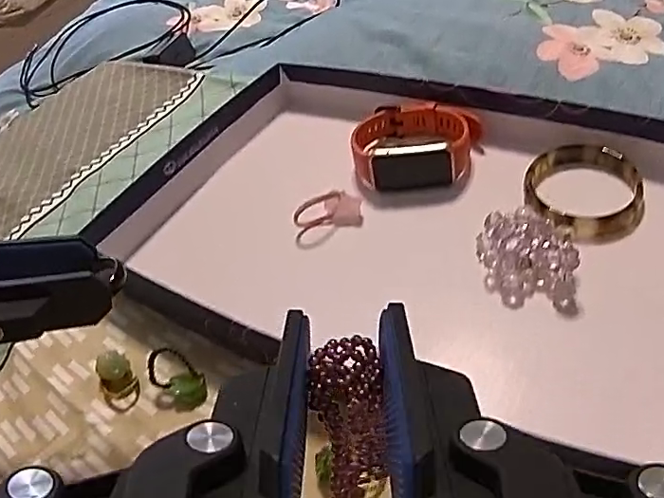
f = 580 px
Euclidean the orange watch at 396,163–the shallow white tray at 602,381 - 14.6 cm
